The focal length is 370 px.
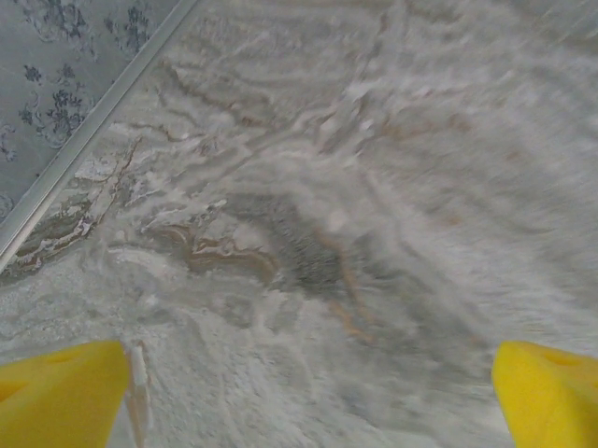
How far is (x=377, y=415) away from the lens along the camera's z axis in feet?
0.558

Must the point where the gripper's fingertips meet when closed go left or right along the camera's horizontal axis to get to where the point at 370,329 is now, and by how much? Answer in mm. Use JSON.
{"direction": "right", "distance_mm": 33}

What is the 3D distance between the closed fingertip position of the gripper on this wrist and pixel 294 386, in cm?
9.7

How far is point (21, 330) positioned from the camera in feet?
0.659

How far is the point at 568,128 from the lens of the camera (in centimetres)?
23.5

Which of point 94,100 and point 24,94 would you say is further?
point 94,100

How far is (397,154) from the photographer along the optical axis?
0.236 metres

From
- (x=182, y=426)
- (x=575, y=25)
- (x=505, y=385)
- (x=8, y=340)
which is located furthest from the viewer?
(x=575, y=25)

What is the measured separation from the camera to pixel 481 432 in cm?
16.4

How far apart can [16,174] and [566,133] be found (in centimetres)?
40.3

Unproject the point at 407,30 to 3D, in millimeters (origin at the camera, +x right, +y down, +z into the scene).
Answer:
(83, -154, 288)

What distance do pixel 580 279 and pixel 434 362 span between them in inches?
3.62

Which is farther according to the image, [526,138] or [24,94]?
[24,94]

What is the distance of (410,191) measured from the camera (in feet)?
0.729

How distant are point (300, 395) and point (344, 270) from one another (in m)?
0.068

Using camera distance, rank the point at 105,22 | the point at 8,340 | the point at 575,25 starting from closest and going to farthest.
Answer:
the point at 8,340
the point at 575,25
the point at 105,22

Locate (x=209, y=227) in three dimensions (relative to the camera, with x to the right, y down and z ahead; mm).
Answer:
(-57, 2, 222)

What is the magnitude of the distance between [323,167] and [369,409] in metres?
0.140

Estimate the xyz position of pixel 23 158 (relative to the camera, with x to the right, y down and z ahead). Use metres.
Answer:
(-0.225, -0.054, 0.292)

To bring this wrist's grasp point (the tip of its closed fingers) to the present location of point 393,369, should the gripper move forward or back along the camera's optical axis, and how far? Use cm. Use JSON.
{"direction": "forward", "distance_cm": 8.6}

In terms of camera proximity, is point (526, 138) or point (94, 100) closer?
point (526, 138)

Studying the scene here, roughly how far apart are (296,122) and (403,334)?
0.504 ft

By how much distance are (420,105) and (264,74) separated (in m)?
0.117

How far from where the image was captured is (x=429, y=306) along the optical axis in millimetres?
191

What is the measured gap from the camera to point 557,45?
0.269m

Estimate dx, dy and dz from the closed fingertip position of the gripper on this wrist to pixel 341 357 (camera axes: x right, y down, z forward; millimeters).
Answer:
(18, 32, 90)

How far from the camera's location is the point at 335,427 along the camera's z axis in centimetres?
16.9
